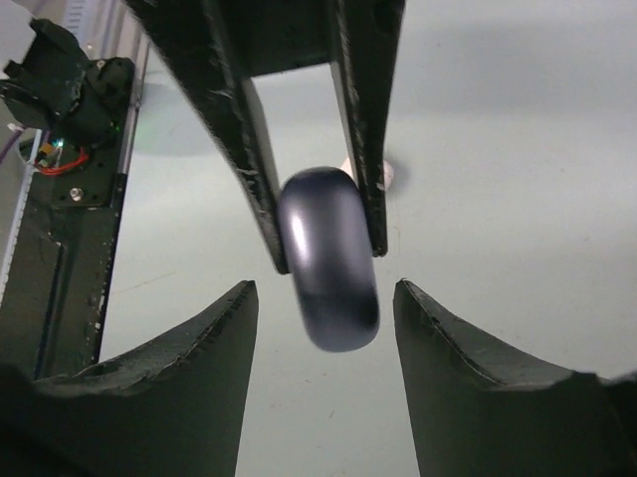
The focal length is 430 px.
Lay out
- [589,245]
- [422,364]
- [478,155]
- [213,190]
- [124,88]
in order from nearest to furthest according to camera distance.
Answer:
[422,364]
[589,245]
[478,155]
[213,190]
[124,88]

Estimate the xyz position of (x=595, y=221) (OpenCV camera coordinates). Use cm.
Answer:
(27.5, -1.7, 41.6)

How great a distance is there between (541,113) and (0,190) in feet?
2.074

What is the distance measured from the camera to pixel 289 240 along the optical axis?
0.130 meters

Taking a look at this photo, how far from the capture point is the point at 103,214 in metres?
0.490

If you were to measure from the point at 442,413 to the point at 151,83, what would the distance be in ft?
1.830

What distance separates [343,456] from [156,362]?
0.359m

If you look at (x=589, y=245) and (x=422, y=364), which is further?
(x=589, y=245)

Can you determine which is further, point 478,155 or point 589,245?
point 478,155

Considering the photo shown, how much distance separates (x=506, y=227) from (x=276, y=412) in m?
0.290

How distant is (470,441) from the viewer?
0.068 meters

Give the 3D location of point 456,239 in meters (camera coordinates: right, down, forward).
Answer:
(0.139, 0.002, 0.429)

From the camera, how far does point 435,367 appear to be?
0.090 meters

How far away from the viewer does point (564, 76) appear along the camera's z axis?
0.466m

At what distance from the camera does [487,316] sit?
1.328 ft

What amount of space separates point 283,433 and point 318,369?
67mm

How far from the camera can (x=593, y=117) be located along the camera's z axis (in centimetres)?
44.7

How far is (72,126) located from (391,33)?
459mm

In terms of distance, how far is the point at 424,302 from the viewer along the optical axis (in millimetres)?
119

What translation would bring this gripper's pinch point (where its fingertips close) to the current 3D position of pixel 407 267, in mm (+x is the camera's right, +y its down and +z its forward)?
(87, 12, 279)

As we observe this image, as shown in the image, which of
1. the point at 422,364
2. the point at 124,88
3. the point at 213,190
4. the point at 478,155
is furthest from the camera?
the point at 124,88

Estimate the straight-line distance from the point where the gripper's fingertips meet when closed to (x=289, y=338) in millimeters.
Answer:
287

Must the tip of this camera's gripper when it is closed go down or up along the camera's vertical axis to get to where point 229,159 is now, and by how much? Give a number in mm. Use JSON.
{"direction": "up", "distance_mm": 41}

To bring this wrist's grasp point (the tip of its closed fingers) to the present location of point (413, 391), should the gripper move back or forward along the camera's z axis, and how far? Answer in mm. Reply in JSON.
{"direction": "back", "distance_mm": 35}

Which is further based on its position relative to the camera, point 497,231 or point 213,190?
point 213,190

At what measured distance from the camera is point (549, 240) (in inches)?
16.40

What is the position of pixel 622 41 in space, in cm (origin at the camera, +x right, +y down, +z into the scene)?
(34.1, -22.1, 46.9)
